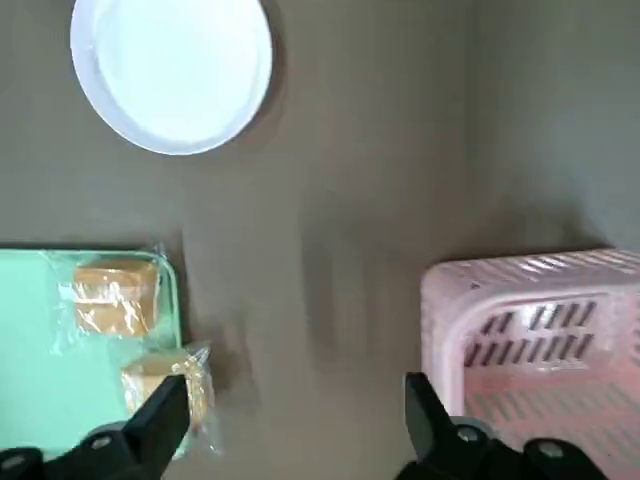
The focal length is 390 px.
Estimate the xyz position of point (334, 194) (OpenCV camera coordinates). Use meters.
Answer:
(0.014, -0.050, 0.407)

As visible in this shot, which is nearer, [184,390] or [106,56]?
[184,390]

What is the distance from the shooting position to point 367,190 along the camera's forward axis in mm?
405

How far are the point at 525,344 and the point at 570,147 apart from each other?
0.223 meters

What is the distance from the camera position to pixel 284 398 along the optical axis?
1.523 feet

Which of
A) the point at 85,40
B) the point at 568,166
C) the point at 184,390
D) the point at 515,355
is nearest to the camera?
the point at 184,390

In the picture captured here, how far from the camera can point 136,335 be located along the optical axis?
398 millimetres

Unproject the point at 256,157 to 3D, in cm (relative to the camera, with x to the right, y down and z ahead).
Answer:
(-6.6, -8.7, 39.8)

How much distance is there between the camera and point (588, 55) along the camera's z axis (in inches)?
14.70

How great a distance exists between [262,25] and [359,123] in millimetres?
128

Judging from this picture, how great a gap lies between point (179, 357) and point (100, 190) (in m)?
0.198

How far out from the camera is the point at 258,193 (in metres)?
0.407

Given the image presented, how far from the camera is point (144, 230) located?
418 millimetres

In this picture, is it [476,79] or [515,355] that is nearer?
[476,79]

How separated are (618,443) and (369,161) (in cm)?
35.7

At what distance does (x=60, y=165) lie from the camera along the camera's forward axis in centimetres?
40.1

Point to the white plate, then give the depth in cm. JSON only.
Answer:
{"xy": [172, 70], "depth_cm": 37.6}

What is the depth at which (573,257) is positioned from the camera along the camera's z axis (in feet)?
1.288
